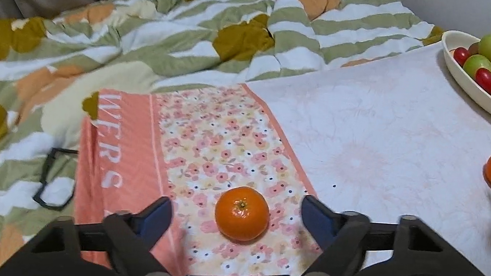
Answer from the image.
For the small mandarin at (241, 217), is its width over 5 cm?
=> no
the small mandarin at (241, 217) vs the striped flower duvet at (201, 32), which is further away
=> the striped flower duvet
